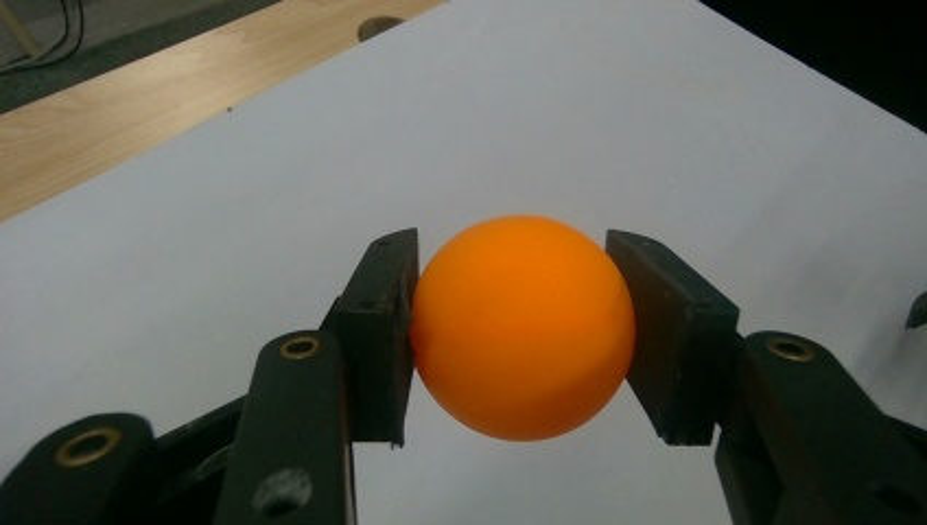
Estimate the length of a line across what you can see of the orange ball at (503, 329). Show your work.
Real size ~ 4.1 cm
Endpoints: (412, 329), (632, 329)
Size in the image = 632 - 412 = 220 px
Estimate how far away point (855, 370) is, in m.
0.268
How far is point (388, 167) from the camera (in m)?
0.299
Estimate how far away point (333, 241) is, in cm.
26.9
